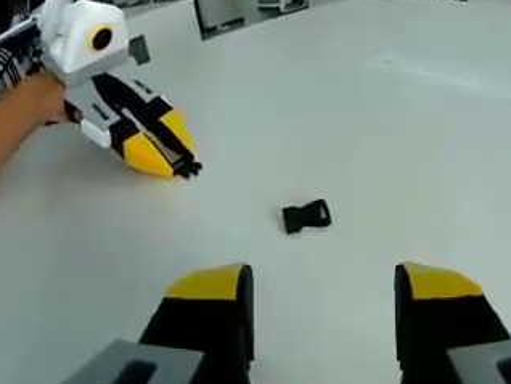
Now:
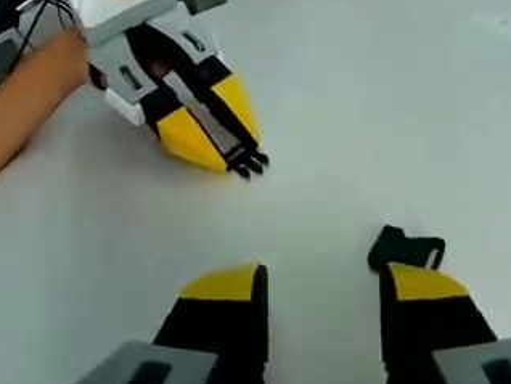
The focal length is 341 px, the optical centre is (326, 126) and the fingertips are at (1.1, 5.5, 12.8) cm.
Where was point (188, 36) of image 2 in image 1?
[138, 82]
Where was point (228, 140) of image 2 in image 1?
[173, 155]
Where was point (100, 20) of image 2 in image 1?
[77, 67]
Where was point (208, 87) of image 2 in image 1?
[156, 118]
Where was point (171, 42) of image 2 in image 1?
[125, 86]
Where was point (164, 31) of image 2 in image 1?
[120, 78]
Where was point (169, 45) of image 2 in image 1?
[124, 89]
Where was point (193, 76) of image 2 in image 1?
[144, 111]
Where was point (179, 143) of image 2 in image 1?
[137, 158]
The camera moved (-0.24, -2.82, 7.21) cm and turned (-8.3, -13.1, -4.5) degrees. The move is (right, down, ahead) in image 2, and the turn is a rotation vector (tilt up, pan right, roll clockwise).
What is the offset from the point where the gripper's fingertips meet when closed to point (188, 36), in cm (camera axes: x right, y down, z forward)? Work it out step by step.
Match in image 1: (138, 82)
Lens distortion: too large to triangulate
Depth ≈ 23.9 cm
Right of the camera ≈ -10.5 cm
Down from the camera ≈ -6.9 cm
Offset = (right, down, depth) − fingertips = (-10.5, -6.9, 23.9) − (1.1, 5.5, 12.8) = (-11.6, -12.4, 11.1) cm
Between the fingers? no
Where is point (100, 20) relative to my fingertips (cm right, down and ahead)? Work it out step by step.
Match in image 1: (77, 67)
Lens distortion: too large to triangulate
Depth ≈ 18.5 cm
Right of the camera ≈ -15.3 cm
Down from the camera ≈ -7.2 cm
Offset = (right, down, depth) − fingertips = (-15.3, -7.2, 18.5) − (1.1, 5.5, 12.8) = (-16.4, -12.7, 5.7) cm
Between the fingers? no
